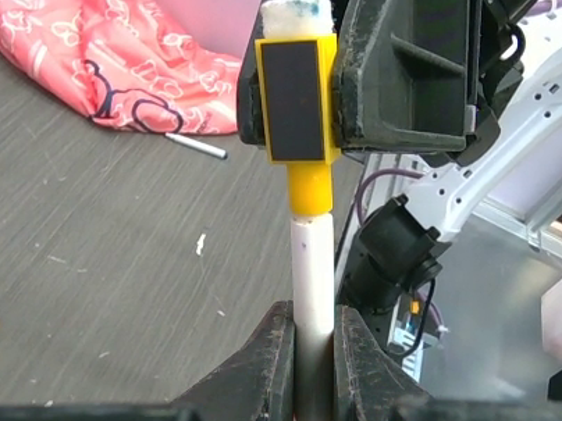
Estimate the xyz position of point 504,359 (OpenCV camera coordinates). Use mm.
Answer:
(285, 189, 664)

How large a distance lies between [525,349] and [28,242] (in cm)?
60.7

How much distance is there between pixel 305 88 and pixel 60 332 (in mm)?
470

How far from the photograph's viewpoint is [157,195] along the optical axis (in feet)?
2.15

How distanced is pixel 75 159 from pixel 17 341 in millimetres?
238

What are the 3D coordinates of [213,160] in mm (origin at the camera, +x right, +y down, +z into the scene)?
(-87, -64, 726)

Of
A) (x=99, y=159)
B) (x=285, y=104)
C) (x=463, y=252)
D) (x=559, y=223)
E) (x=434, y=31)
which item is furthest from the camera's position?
(x=559, y=223)

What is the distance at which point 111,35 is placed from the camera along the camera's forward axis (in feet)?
2.37

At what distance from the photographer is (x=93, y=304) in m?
0.53

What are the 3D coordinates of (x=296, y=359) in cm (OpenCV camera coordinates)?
(0.4, 3.4, 12.1)

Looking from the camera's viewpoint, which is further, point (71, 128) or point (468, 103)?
point (71, 128)

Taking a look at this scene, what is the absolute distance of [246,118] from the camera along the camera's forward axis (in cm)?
10.9

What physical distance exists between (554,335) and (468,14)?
644mm

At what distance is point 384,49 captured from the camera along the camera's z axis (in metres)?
0.12

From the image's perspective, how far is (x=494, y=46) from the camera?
0.898 ft

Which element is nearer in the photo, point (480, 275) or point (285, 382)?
point (285, 382)

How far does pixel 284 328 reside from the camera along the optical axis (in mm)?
120

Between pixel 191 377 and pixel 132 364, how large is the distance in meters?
0.06

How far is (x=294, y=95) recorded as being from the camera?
102 mm

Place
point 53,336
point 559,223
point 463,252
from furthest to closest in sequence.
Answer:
point 559,223 > point 463,252 > point 53,336

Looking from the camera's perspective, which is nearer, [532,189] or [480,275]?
[480,275]

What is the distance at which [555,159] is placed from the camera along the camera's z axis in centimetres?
79.9
